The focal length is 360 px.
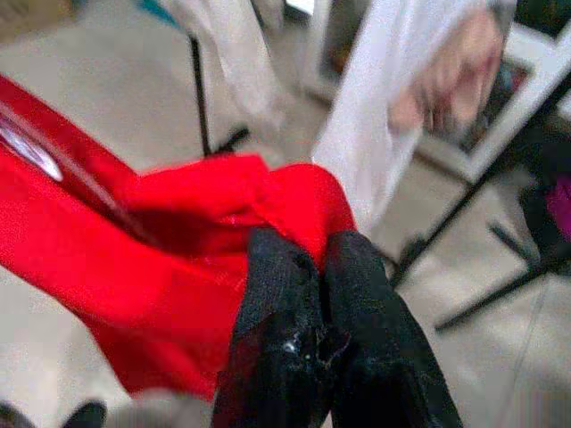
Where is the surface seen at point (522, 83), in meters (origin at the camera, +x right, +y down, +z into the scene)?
(0.562, -0.296, 0.828)

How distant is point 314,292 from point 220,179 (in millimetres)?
47

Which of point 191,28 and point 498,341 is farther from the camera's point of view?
point 498,341

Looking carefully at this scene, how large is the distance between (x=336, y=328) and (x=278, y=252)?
0.019m

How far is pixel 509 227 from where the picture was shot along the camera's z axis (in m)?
1.093

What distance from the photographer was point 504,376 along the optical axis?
82.9cm

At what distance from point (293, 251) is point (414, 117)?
1.345 ft

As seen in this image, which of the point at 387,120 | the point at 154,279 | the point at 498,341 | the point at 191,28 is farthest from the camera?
the point at 498,341

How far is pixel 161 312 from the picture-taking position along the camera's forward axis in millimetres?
119

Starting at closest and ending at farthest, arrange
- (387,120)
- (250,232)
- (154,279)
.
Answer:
(250,232), (154,279), (387,120)

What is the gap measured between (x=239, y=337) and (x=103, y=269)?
0.089 meters

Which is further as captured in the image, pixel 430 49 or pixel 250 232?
pixel 430 49

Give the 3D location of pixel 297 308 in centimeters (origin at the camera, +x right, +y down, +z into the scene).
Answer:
(0.2, 1.7, 6.2)

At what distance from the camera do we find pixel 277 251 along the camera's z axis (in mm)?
74

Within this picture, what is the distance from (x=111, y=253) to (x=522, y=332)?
105.2 centimetres

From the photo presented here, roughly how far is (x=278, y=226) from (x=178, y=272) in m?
0.049

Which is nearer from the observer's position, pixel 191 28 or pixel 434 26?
pixel 434 26

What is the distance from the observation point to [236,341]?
6.1 cm

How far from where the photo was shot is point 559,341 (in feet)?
2.893

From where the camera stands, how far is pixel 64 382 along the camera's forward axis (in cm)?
72.7

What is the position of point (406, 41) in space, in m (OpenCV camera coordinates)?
(0.168, -0.230, 0.483)

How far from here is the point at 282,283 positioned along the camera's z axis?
0.216 feet

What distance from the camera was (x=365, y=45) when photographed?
0.579 metres
